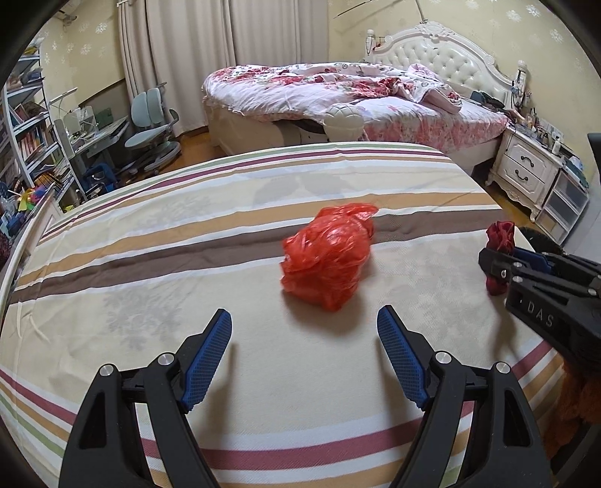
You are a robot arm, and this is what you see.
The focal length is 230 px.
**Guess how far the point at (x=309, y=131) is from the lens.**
Around 52.6 cm.

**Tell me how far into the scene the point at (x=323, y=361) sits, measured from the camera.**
Around 11.3 cm.

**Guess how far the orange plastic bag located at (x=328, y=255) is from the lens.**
Around 11.2 cm.

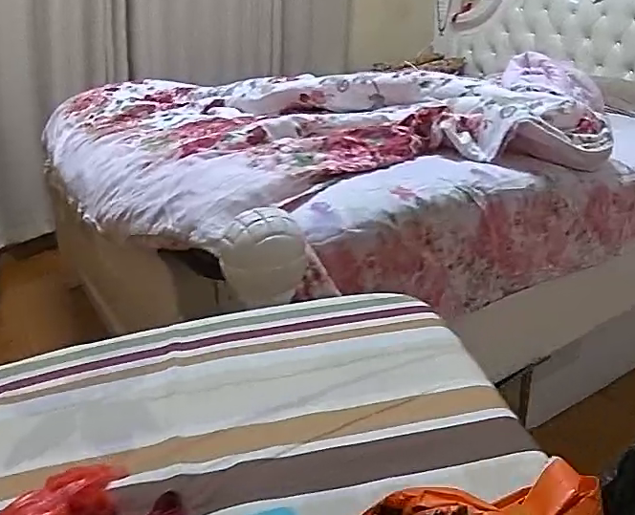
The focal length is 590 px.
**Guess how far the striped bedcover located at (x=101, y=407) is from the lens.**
Around 33.1 cm.

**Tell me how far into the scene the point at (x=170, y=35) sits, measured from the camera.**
Around 275.1 cm.

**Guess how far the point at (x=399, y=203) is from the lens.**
Around 74.3 cm.

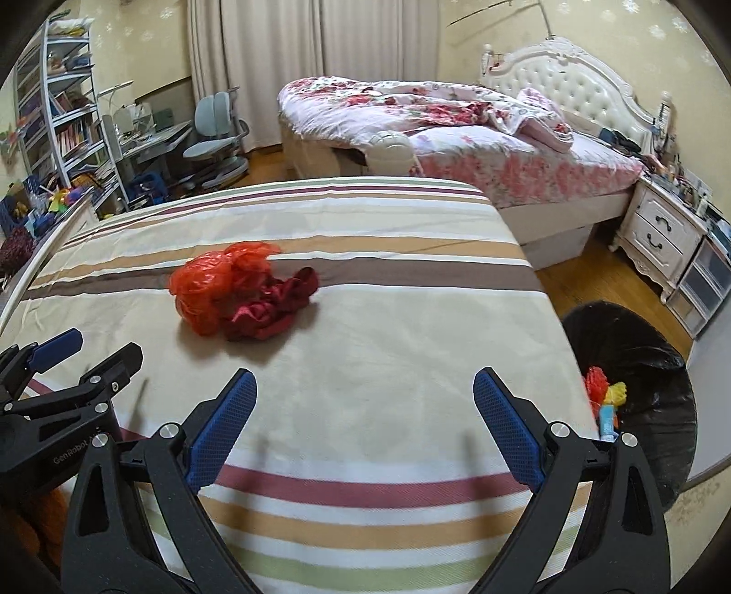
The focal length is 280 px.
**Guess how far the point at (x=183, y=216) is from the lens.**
Around 28.9 cm.

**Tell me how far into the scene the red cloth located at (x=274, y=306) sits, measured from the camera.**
Around 15.4 cm.

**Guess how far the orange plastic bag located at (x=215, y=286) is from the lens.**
Around 14.5 cm.

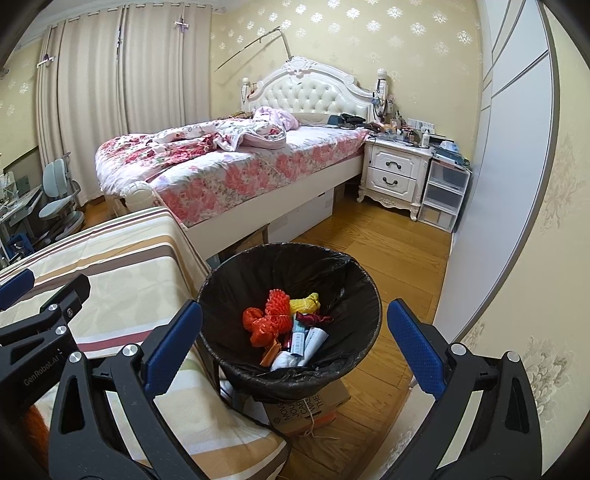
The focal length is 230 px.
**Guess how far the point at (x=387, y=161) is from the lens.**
Around 155.4 cm.

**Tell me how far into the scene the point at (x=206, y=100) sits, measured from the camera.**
Around 267.9 cm.

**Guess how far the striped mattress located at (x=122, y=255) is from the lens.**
Around 27.3 cm.

